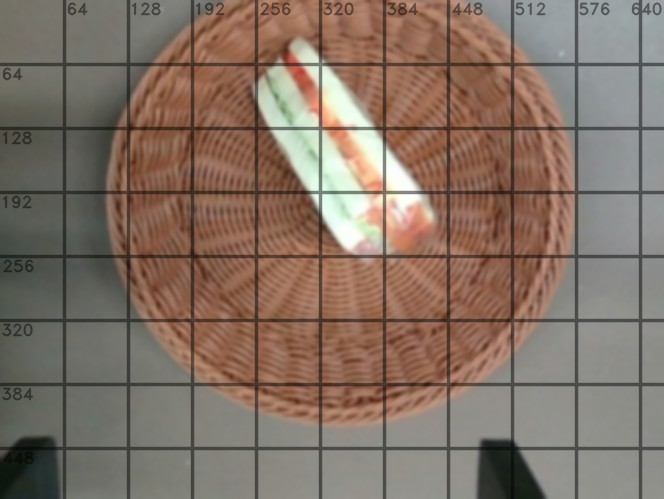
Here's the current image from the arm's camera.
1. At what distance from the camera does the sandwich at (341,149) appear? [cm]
around 40.1 cm
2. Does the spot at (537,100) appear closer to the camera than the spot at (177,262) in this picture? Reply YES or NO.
YES
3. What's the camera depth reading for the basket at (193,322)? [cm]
around 49.5 cm
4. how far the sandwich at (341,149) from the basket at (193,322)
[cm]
around 17.4 cm
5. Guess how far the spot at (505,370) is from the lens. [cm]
around 54.4 cm
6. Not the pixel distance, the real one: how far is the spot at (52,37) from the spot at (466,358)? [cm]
around 35.7 cm
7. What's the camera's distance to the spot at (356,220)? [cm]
around 38.0 cm
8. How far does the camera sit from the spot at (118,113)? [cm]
around 49.1 cm
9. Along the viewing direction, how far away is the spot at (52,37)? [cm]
around 47.6 cm
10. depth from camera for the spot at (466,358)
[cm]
around 49.6 cm
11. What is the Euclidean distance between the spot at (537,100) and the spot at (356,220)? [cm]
around 14.3 cm
